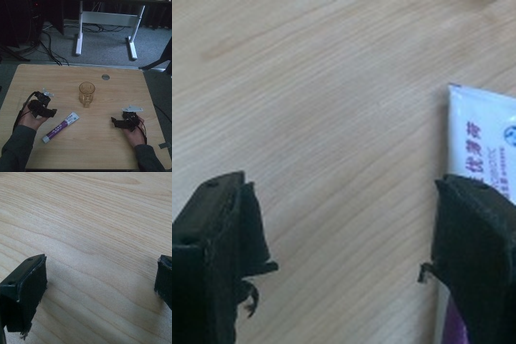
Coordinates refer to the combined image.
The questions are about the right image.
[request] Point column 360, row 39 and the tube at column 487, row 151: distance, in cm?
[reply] 9 centimeters
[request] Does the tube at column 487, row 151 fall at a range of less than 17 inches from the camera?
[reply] yes
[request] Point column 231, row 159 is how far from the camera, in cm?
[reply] 21 centimeters
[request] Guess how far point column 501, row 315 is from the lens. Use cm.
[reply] 8 centimeters
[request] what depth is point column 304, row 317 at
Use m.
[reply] 0.19 meters
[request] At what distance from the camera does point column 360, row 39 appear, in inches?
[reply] 9 inches
